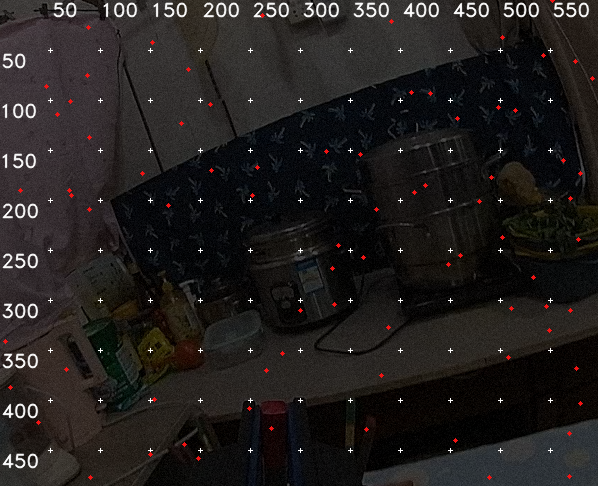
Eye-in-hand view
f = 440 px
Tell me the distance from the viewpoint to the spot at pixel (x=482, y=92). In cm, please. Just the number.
112.1
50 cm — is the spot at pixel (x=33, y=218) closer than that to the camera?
no
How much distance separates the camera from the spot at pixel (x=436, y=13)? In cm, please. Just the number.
120.5
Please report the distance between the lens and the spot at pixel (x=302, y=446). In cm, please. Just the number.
9.1
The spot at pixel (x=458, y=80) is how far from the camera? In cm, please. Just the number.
112.5
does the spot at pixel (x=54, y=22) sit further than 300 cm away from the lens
no
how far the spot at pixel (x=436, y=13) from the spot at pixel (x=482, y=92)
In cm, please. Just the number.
32.3
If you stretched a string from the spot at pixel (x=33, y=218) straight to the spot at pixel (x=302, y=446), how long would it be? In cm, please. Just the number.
121.8
